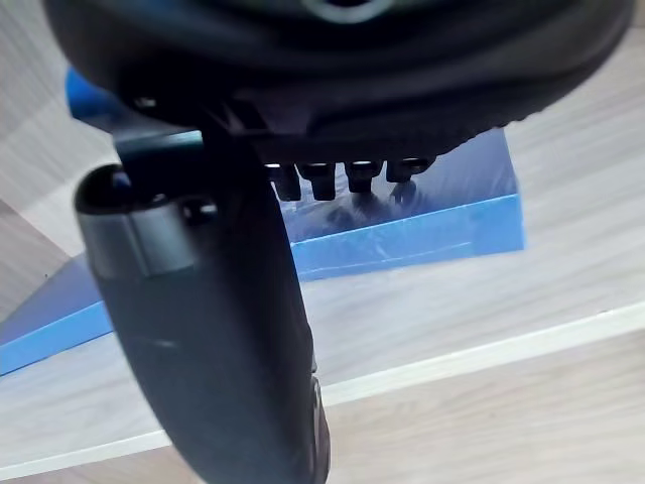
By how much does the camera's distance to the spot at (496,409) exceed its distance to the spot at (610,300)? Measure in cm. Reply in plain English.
About 2.2cm further away.

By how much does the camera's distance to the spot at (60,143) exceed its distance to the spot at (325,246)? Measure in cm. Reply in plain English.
About 22.5cm further away.

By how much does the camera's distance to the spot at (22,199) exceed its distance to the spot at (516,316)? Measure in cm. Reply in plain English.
About 31.6cm further away.

